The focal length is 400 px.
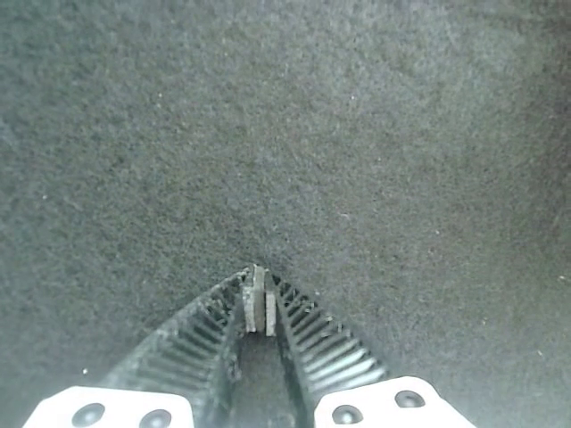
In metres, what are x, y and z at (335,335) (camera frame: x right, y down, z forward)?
(0.013, 0.030, 0.095)

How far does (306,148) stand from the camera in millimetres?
127

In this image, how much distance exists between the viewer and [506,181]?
0.440ft

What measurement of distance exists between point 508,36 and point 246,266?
0.113m

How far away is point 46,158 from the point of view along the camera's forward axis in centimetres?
11.9

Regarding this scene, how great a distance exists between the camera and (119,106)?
0.395 ft

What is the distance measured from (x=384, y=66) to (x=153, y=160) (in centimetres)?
7.7

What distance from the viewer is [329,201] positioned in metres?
0.128

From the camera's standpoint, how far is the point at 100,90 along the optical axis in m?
0.120

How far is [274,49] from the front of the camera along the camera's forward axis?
0.407 ft

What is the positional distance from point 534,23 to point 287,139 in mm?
90

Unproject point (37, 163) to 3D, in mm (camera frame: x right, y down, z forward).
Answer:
(-71, -13, 119)

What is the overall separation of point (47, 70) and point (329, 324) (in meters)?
0.106

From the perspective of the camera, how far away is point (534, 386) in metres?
0.140

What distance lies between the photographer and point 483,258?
0.135 m

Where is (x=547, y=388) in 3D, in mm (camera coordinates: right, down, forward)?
(93, 63, 140)

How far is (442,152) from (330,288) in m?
0.057

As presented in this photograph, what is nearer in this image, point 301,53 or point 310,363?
point 310,363

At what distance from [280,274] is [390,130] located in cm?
5.7

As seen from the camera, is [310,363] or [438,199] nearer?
[310,363]
